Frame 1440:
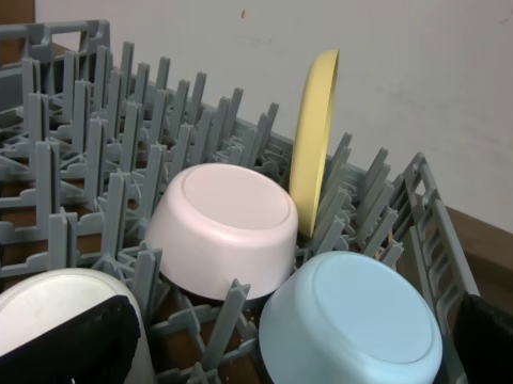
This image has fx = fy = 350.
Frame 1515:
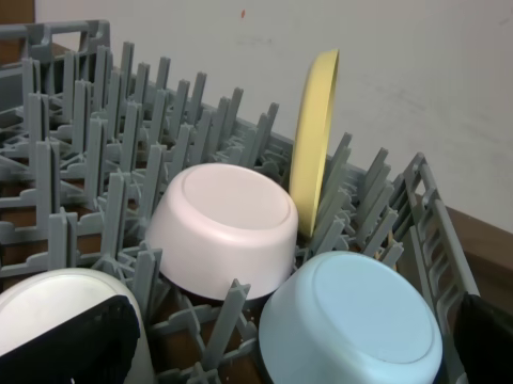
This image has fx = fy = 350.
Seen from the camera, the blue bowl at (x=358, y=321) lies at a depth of 7.6 inches.
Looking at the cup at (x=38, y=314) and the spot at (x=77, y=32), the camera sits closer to the cup at (x=38, y=314).
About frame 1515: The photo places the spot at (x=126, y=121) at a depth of 13.6 inches.
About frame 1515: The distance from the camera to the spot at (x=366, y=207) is 16.9 inches.
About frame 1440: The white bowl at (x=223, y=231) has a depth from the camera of 8.9 inches.
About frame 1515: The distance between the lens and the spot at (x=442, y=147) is 21.7 inches.
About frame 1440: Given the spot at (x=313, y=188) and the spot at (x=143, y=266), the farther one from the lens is the spot at (x=313, y=188).
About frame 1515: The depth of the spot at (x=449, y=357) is 9.1 inches.
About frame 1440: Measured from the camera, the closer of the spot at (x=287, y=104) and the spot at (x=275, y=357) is the spot at (x=275, y=357).
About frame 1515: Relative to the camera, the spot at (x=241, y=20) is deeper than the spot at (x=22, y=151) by 7.7 inches.
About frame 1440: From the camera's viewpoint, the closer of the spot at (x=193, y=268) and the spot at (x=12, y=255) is the spot at (x=193, y=268).
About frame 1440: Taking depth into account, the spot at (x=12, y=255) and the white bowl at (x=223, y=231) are 6.7 inches apart.
